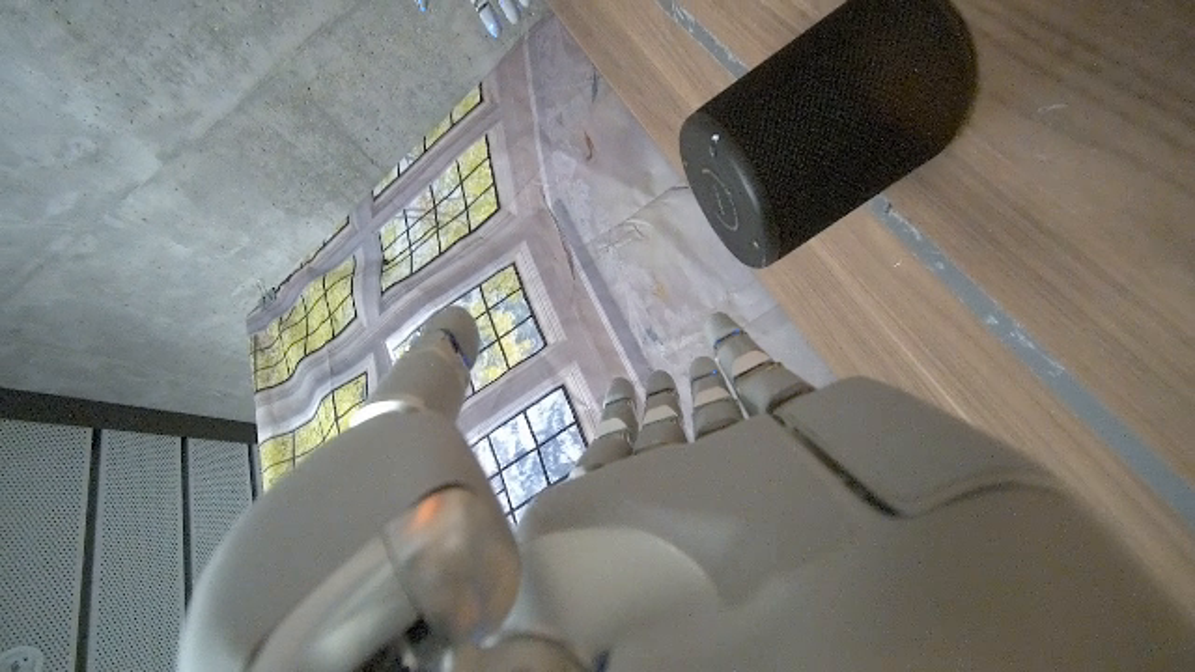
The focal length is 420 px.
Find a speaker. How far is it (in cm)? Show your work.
Pixel: (831, 120)
Endpoints: (786, 45), (883, 192)
Apparent size = √((883 - 786)² + (192 - 45)²) = 176 px
Actual size ≈ 7.4 cm
Distance = focal length × actual size / apparent size = 420 × 7.4 / 176 = 17.7 cm
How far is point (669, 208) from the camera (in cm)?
61.8
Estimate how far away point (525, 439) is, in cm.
57.5
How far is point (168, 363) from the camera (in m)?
1.143
